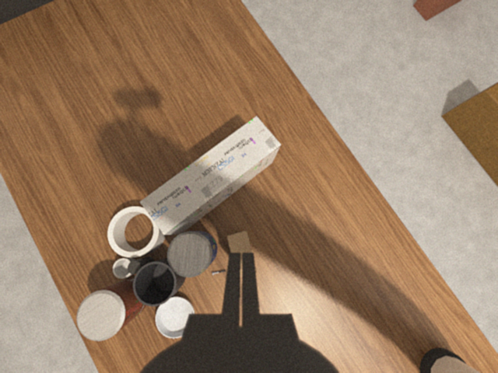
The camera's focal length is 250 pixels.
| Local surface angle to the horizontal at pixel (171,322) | 0° |
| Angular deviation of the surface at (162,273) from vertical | 90° |
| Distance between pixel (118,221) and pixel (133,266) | 3.8 in |
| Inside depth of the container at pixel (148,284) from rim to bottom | 3.4 in |
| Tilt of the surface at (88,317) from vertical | 90° |
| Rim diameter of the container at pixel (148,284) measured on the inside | 2.6 in |
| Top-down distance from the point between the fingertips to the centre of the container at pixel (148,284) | 6.1 in |
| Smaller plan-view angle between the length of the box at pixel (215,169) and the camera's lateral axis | 39° |
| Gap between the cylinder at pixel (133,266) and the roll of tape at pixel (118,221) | 0.2 in |
